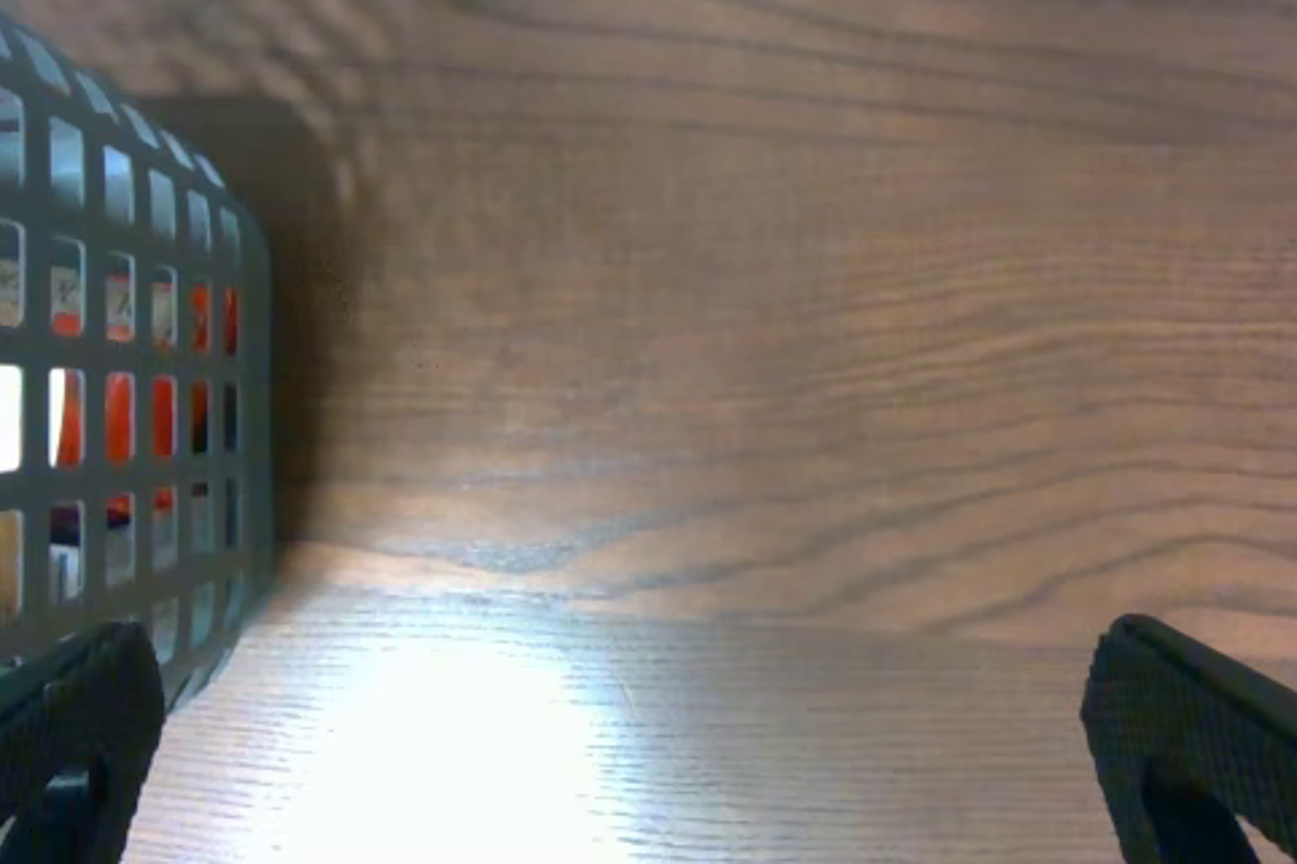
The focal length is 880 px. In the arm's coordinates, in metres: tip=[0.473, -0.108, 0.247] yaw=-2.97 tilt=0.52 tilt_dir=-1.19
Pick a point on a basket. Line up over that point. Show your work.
Basket: pixel (22, 310)
Where the gripper would land: (707, 510)
Offset right in the picture ≈ -0.165 m
Offset up in the picture ≈ 0.060 m
Picture right, in the arm's axes = (cos(yaw), sin(yaw)) = (cos(-2.97), sin(-2.97)) = (-0.985, -0.171)
Picture up, in the arm's axes = (-sin(yaw), cos(yaw)) = (0.171, -0.985)
Move = offset right × picture right + offset up × picture up = -0.165 × (-0.985, -0.171) + 0.060 × (0.171, -0.985) = (0.173, -0.031) m
New position = tip + move = (0.473, -0.108) + (0.173, -0.031) = (0.646, -0.139) m
Distance to move = √(0.173² + (-0.031)²) = 0.176 m
Lined up to begin with (within 0.02 m)? 0.176 ≥ 0.02, so no
